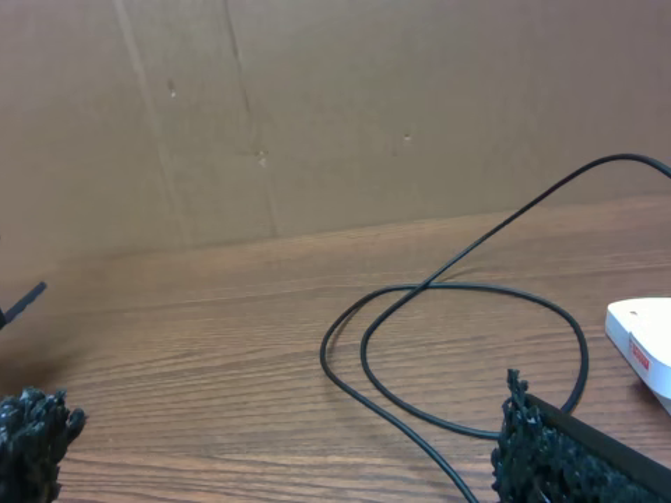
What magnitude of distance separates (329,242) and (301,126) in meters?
0.156

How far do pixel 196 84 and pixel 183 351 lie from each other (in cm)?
34.8

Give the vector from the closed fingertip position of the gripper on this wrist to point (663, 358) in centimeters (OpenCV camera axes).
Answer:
(19.8, 2.7, 18.6)

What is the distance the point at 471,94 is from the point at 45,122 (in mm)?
583

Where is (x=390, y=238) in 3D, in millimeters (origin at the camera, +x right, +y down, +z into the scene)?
(69, -17, 592)

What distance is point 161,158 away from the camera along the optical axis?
622 mm

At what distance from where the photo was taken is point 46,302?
0.586 m

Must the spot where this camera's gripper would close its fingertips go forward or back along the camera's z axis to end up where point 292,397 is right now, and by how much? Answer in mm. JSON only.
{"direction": "forward", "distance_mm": 266}

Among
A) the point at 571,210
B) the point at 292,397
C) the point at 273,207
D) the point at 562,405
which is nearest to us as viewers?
the point at 562,405

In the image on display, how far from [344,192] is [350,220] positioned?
4.1cm

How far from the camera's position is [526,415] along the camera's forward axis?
0.090 meters

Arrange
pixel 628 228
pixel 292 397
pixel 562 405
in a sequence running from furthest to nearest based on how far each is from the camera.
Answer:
pixel 628 228 > pixel 292 397 > pixel 562 405

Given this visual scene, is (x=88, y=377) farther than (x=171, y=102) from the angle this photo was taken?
No

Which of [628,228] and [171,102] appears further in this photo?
[171,102]

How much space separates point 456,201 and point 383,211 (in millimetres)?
94

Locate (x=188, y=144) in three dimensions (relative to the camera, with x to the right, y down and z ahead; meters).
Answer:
(-0.205, -0.149, 0.611)

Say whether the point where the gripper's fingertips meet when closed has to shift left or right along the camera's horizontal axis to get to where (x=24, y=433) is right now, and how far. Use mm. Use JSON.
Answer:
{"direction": "left", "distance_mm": 44}

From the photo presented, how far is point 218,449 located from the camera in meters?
0.324

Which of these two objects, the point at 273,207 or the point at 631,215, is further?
the point at 273,207

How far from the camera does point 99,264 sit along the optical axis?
0.674 metres

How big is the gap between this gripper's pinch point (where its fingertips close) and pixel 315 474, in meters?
0.230

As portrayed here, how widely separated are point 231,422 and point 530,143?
1.540ft

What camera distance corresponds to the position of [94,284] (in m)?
0.612

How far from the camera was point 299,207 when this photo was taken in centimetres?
63.5

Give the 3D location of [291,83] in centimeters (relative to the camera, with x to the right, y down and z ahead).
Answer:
(-5.6, -21.2, 56.7)

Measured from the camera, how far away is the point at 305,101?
574 millimetres

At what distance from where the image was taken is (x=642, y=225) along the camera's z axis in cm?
51.7
